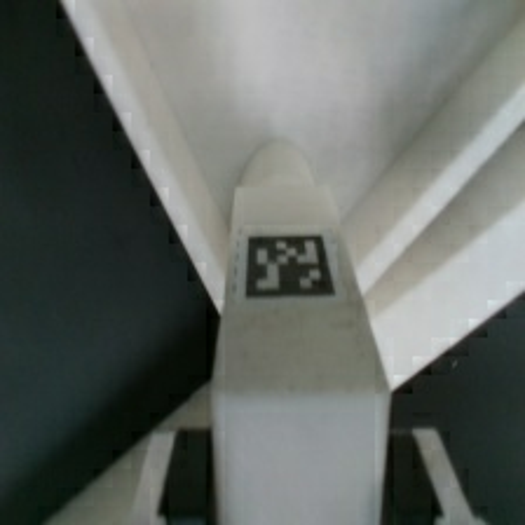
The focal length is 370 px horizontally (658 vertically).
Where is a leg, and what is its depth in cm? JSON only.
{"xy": [291, 352], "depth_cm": 6.5}
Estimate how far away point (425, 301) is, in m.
0.134
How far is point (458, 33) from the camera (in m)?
0.137
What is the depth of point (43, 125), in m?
0.141
